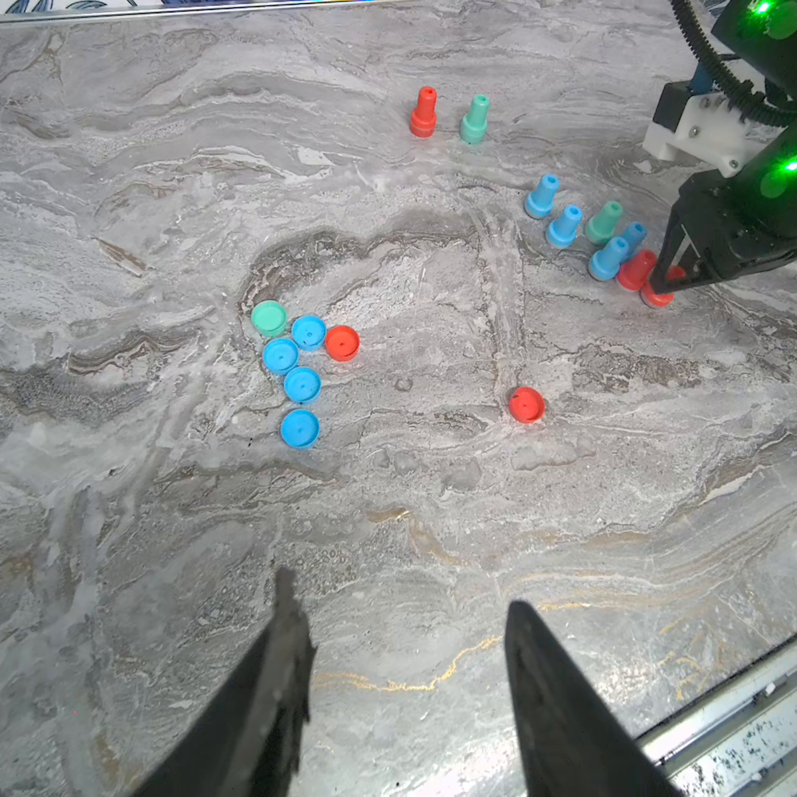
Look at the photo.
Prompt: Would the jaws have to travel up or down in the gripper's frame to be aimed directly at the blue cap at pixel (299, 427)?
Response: down

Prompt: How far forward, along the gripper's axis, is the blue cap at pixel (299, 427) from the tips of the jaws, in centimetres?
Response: 20.2

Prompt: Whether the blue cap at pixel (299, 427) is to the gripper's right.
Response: nope

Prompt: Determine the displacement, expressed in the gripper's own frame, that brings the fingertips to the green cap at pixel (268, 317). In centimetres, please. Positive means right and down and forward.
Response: (-10.7, 3.0, 26.4)

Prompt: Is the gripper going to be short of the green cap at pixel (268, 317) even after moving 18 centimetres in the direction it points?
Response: yep

